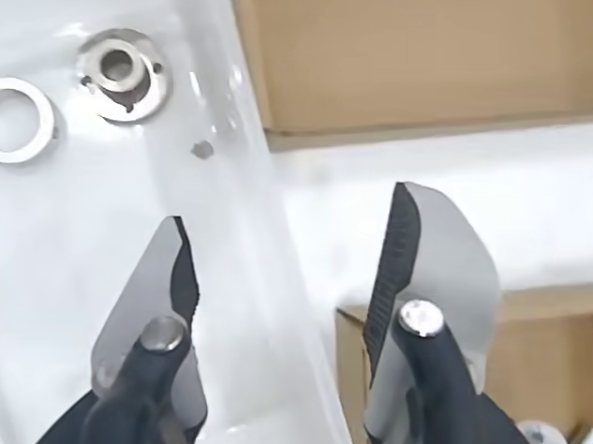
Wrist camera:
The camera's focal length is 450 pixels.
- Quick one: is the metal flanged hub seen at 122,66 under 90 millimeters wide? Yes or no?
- Yes
